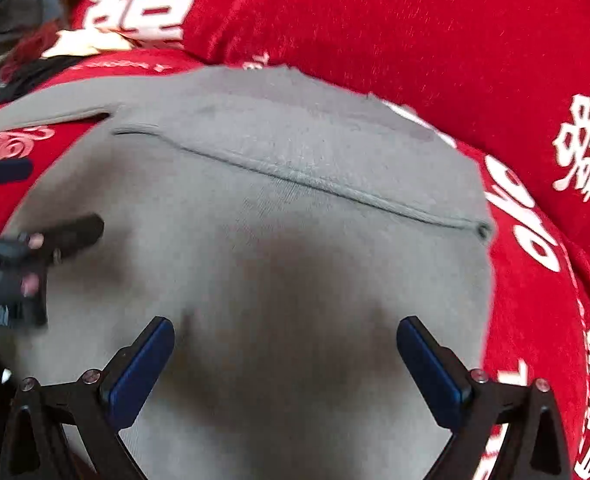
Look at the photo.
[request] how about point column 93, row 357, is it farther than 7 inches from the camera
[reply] no
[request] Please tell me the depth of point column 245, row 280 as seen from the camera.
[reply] Somewhere near 5.8 inches.
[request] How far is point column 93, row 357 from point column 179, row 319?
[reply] I'd say 2.4 inches.
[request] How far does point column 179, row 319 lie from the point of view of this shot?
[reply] It's 5.1 inches away.
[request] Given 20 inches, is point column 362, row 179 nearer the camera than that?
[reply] yes
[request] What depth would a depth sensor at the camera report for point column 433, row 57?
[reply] Looks like 10.3 inches.
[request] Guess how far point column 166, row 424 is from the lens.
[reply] Its depth is about 3.9 inches.
